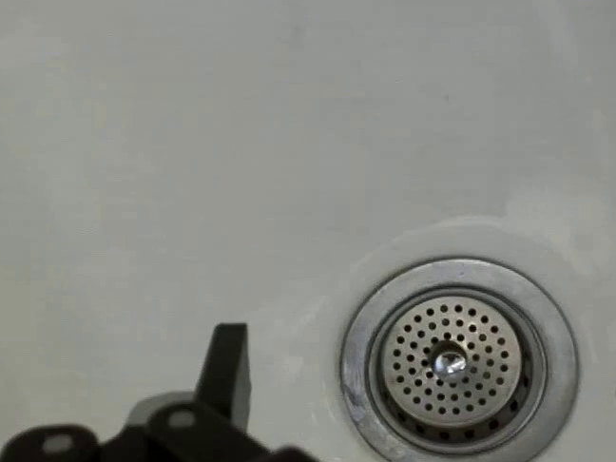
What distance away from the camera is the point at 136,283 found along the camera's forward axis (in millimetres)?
338

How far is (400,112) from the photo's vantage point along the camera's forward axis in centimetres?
31.8

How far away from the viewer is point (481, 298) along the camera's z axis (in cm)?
32.9

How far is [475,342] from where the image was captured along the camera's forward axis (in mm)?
332

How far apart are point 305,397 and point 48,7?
0.723 ft

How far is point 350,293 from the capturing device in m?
0.33

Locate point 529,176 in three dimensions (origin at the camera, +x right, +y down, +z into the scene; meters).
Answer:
(0.100, -0.025, 0.317)

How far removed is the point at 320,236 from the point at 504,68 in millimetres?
111

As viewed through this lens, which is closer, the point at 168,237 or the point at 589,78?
the point at 589,78

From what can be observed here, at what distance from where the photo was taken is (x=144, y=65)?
32.5cm

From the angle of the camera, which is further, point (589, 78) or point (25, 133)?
point (25, 133)

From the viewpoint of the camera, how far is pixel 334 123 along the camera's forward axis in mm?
321

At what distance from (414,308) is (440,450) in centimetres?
7.3

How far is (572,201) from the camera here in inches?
12.46

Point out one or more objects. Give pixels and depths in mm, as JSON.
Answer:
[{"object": "perforated strainer", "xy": [451, 396], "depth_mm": 337}]

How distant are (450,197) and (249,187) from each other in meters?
0.09

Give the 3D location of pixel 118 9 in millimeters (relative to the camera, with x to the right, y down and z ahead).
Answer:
(-87, -101, 323)

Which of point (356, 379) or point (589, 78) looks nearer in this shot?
point (589, 78)
